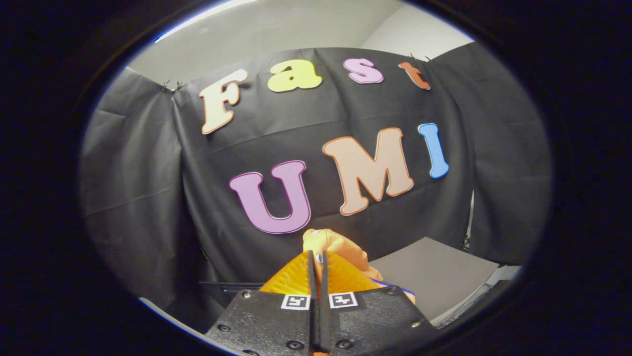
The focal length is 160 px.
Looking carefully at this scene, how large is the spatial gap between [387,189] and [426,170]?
222mm

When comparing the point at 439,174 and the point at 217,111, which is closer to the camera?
the point at 217,111

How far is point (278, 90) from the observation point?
516mm

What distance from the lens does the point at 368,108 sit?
553mm

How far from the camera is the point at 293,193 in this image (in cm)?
53.7

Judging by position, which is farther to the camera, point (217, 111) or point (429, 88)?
point (429, 88)

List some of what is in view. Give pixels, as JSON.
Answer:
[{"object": "grey tabletop", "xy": [434, 272]}, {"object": "orange garment", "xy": [340, 252]}]

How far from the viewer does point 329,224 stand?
1.831 ft

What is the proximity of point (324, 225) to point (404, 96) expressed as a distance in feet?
2.427

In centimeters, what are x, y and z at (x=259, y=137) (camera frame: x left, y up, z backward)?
(21.1, 18.7, -51.5)

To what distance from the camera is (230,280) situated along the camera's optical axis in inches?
20.30

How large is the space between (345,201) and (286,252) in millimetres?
318

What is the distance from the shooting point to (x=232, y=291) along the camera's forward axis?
323 millimetres

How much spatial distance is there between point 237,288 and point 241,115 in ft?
2.246

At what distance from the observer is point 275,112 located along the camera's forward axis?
1.692 feet

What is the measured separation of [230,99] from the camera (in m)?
0.497

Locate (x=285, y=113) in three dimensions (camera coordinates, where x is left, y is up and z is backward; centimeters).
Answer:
(12.5, 29.1, -51.9)
